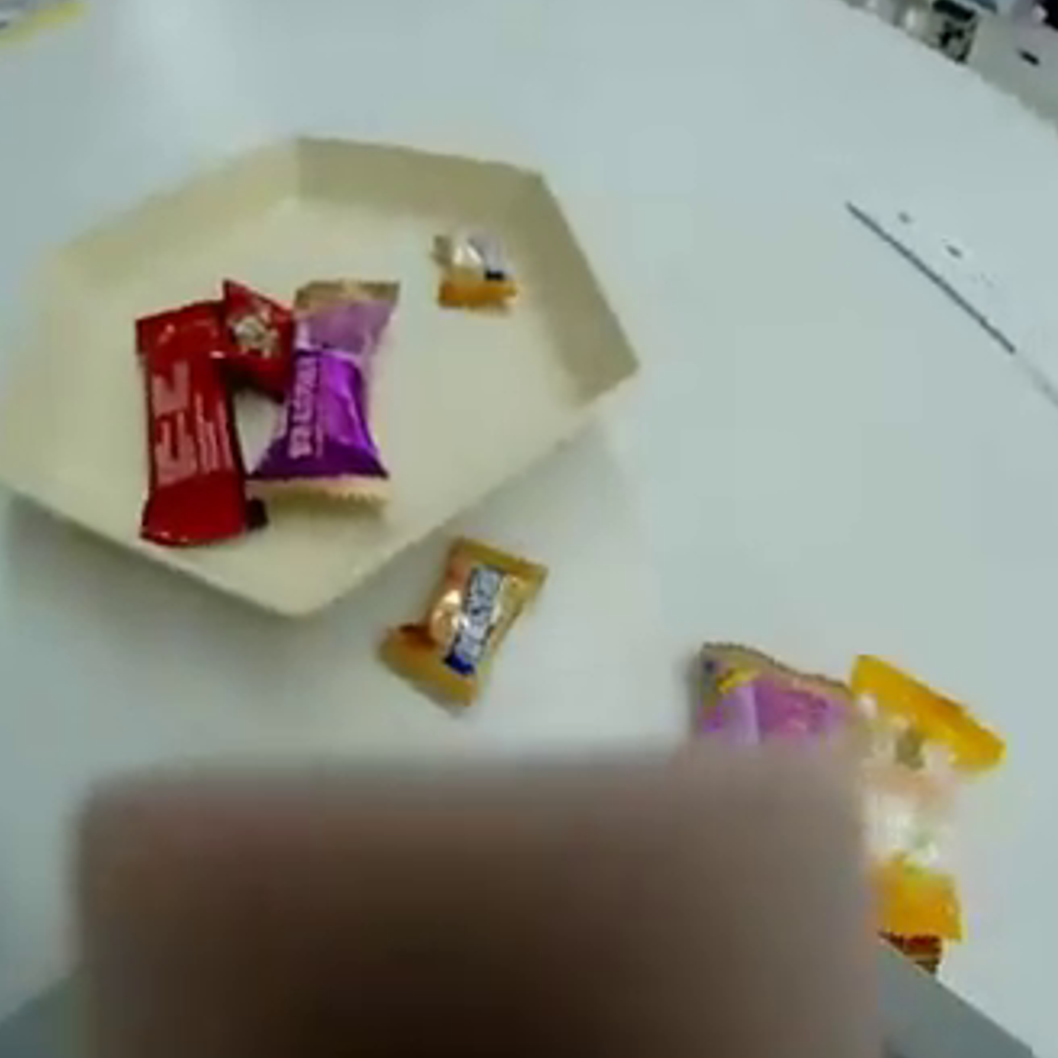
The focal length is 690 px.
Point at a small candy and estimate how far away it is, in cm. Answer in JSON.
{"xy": [440, 653], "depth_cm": 16.3}
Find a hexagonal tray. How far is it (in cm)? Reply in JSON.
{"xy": [475, 388], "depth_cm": 21.2}
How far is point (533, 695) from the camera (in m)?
0.16
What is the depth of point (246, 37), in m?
0.45
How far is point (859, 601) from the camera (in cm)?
18.0
